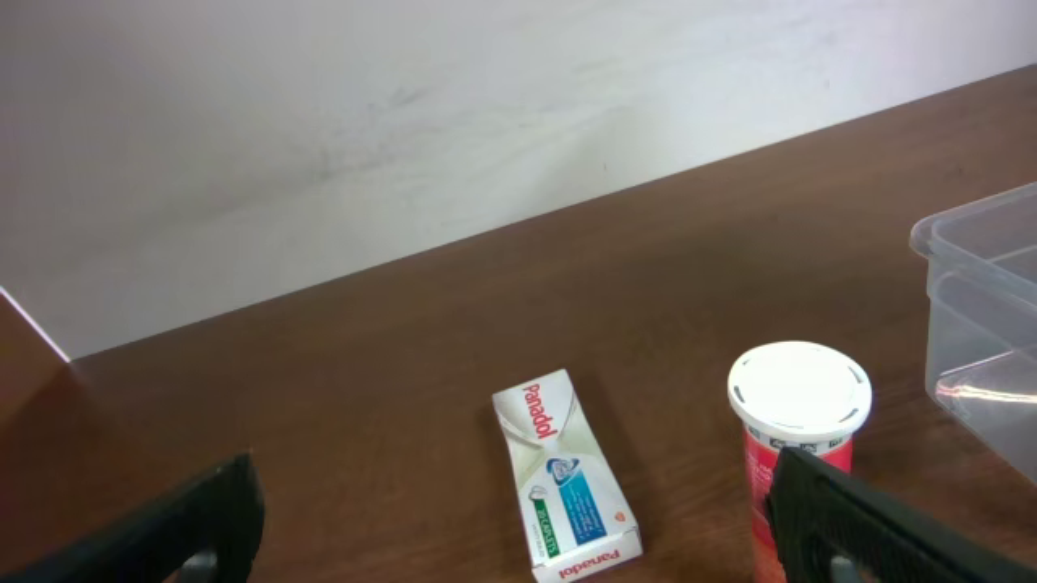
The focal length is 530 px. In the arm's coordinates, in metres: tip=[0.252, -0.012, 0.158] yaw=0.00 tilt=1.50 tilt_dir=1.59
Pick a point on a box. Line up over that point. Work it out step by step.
Box: pixel (577, 517)
Going straight down, the gripper lands: below the picture
Error right in the picture: about -0.010 m
Error up in the picture: about 0.094 m
Picture right, in the arm's axes = (cos(yaw), sin(yaw)) = (cos(0.00), sin(0.00)) = (1.000, 0.000)
Picture up, in the arm's axes = (-sin(yaw), cos(yaw)) = (0.000, 1.000)
Move = error right * picture right + error up * picture up = -0.010 * (1.000, 0.000) + 0.094 * (0.000, 1.000) = (-0.010, 0.094) m
Target = tip + move = (0.252, -0.012) + (-0.010, 0.094) = (0.242, 0.082) m
Length of the move = sqrt((-0.010)^2 + 0.094^2) = 0.095 m
Lined up to begin with (within 0.02 m)? 0.095 >= 0.02, so no
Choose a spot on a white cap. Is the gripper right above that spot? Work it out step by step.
White cap: pixel (798, 382)
Going straight down, the gripper lands: below the picture
Error right in the picture: about 0.070 m
Error up in the picture: about 0.046 m
Picture right, in the arm's axes = (cos(yaw), sin(yaw)) = (cos(0.00), sin(0.00)) = (1.000, 0.000)
Picture up, in the arm's axes = (-sin(yaw), cos(yaw)) = (0.000, 1.000)
Move = error right * picture right + error up * picture up = 0.070 * (1.000, 0.000) + 0.046 * (0.000, 1.000) = (0.070, 0.046) m
Target = tip + move = (0.252, -0.012) + (0.070, 0.046) = (0.322, 0.034) m
Length of the move = sqrt(0.070^2 + 0.046^2) = 0.084 m
Lined up (within 0.02 m)? 0.084 >= 0.02, so no
